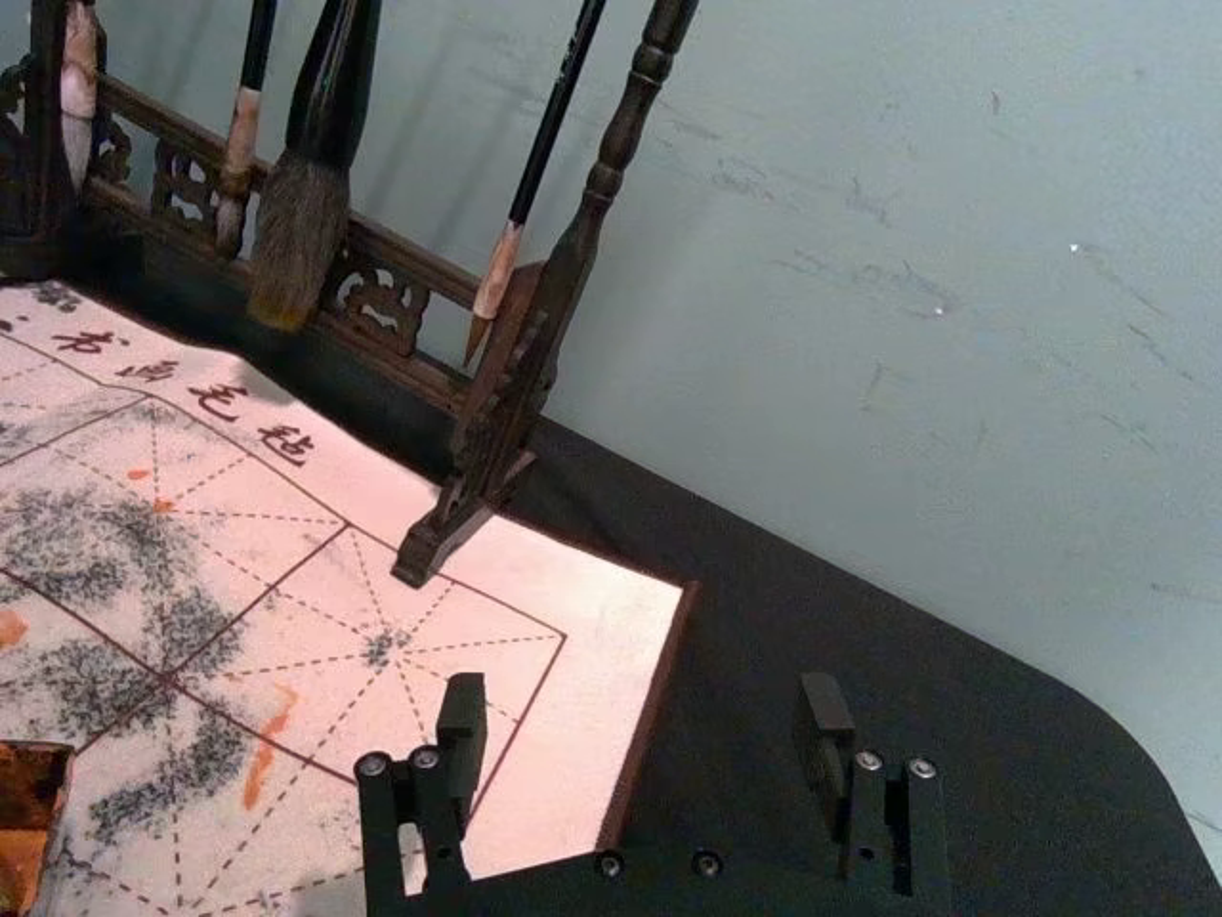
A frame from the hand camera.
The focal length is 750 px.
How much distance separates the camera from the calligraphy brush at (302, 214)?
28 centimeters

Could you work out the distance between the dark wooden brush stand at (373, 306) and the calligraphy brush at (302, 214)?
5 centimeters

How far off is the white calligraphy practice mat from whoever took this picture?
25 centimeters

